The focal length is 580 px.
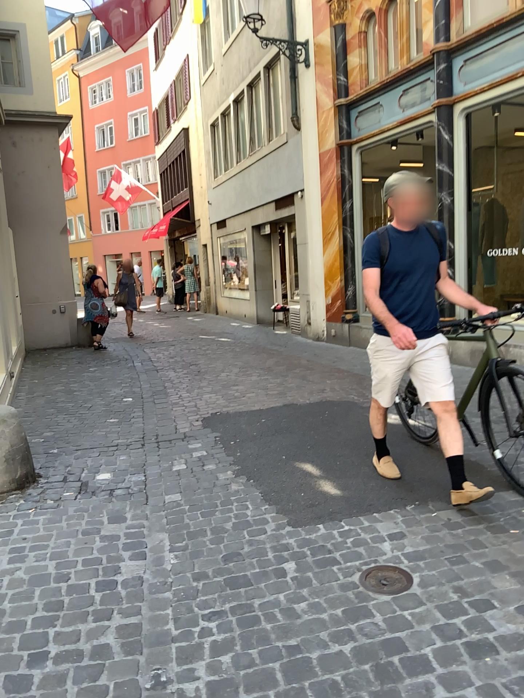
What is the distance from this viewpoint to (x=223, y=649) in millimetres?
1996

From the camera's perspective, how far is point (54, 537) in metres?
2.84

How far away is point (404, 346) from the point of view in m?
2.76

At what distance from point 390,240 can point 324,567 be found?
5.37 feet

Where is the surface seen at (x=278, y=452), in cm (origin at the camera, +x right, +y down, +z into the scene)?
(10, 72, 394)

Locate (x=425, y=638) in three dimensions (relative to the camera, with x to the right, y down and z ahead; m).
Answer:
(0.55, 0.98, 1.95)

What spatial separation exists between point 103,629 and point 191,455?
1.91 meters

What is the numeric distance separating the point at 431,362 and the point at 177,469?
1.75 m

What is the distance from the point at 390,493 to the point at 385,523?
355 millimetres

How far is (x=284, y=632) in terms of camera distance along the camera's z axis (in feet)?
6.74

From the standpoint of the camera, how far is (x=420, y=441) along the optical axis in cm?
391

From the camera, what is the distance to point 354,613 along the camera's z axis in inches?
83.3

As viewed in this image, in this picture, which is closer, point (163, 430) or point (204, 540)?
point (204, 540)

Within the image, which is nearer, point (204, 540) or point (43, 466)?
point (204, 540)

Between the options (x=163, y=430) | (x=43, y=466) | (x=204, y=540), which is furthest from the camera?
(x=163, y=430)

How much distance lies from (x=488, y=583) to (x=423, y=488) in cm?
93

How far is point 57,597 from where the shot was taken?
7.68 feet

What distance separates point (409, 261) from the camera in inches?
120

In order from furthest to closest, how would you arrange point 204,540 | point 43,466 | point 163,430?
point 163,430 > point 43,466 > point 204,540

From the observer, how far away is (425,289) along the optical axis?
3.11 m

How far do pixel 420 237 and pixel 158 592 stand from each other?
6.97ft

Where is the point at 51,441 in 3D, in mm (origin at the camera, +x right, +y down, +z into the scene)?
(-1620, 727, 4457)
